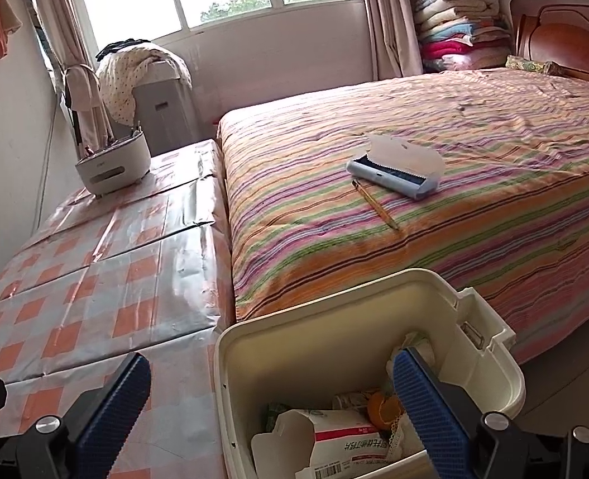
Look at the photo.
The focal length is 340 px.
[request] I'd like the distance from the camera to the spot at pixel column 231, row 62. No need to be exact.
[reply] around 8 ft
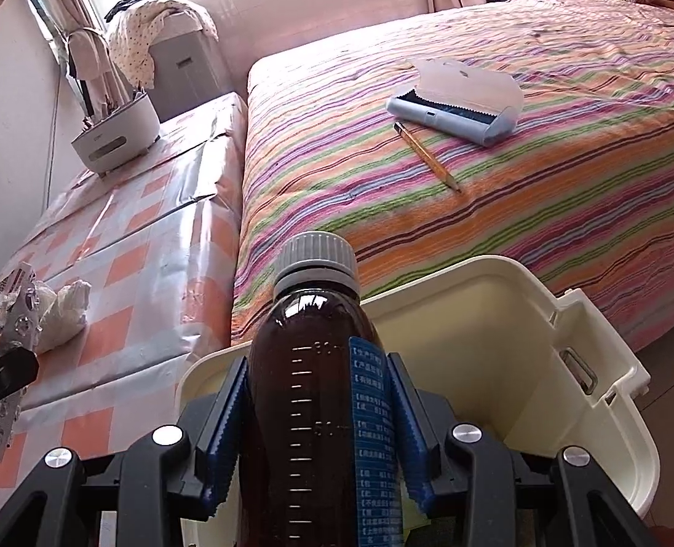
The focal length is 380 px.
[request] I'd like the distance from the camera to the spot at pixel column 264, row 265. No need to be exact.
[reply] around 1 ft
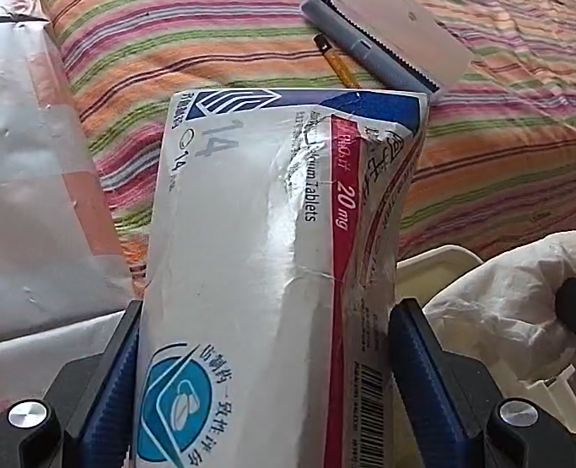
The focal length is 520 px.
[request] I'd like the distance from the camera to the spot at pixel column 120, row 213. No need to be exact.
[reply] around 1 ft
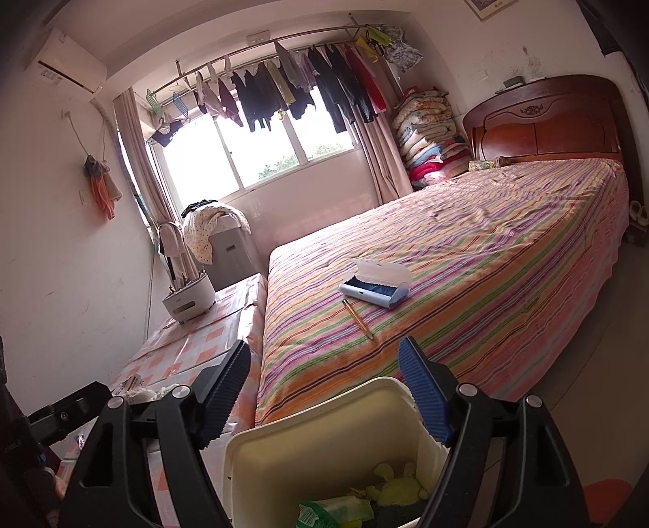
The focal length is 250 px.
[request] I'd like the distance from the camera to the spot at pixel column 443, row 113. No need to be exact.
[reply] around 7 ft
